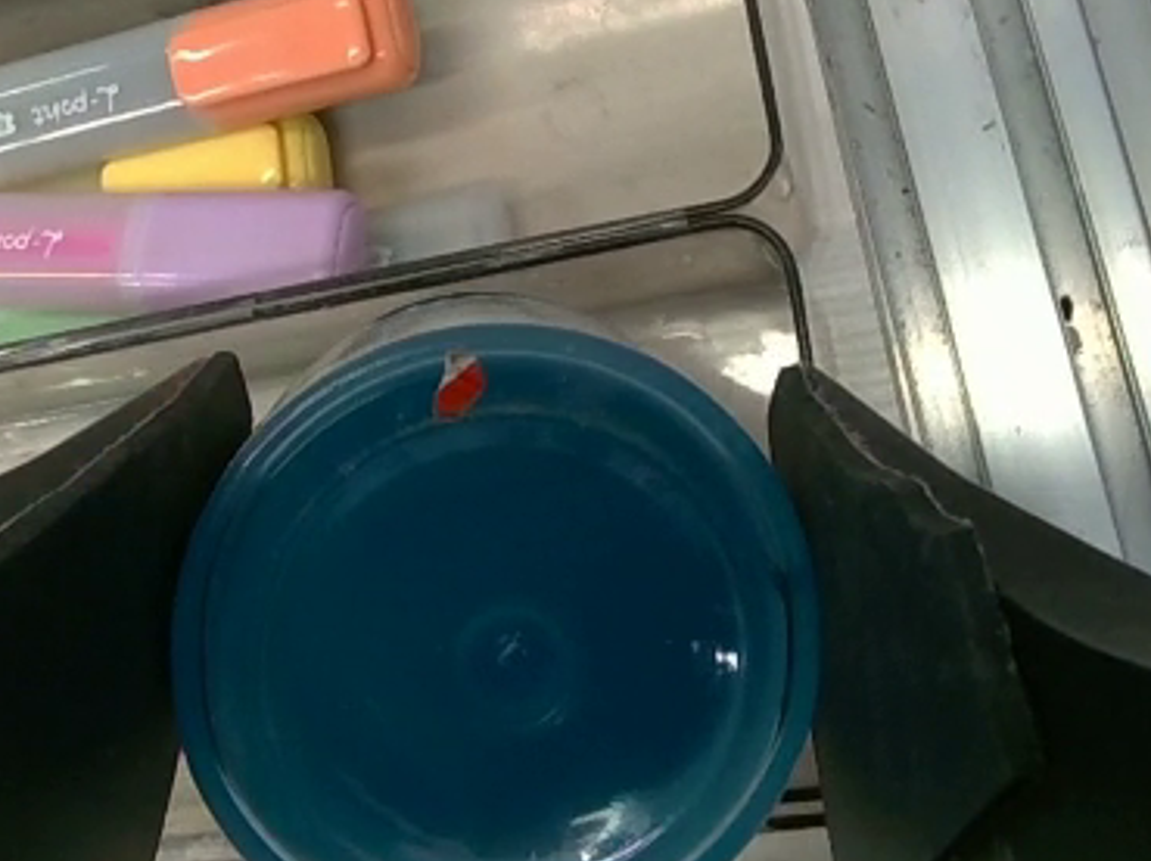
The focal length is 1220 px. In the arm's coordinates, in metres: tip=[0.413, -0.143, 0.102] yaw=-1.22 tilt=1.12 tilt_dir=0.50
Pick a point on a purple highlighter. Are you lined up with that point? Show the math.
Purple highlighter: pixel (104, 256)
Spot straight below the gripper: (512, 396)
Error right in the picture ≈ -0.099 m
Error up in the picture ≈ 0.033 m
Picture right, in the arm's axes = (cos(yaw), sin(yaw)) = (cos(-1.22), sin(-1.22)) = (0.344, -0.939)
Picture up, in the arm's axes = (-sin(yaw), cos(yaw)) = (0.939, 0.344)
Move = error right × picture right + error up × picture up = -0.099 × (0.344, -0.939) + 0.033 × (0.939, 0.344) = (-0.003, 0.104) m
Goal = tip + move = (0.413, -0.143) + (-0.003, 0.104) = (0.410, -0.039) m
Distance to move = √((-0.003)² + 0.104²) = 0.104 m
Lined up (within 0.02 m)? 0.104 ≥ 0.02, so no
